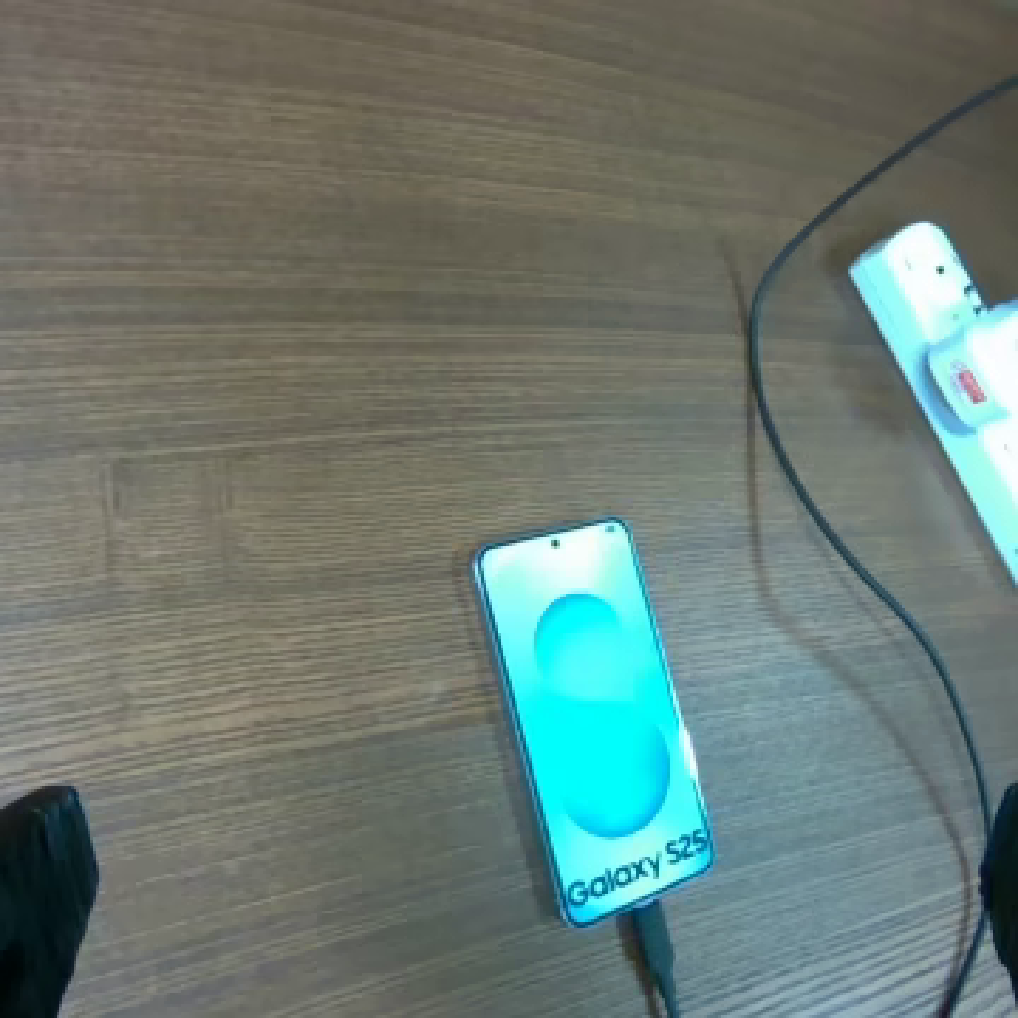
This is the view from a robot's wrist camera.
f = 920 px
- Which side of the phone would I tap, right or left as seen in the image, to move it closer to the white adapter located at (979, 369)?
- left
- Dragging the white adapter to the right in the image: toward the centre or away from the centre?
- away from the centre
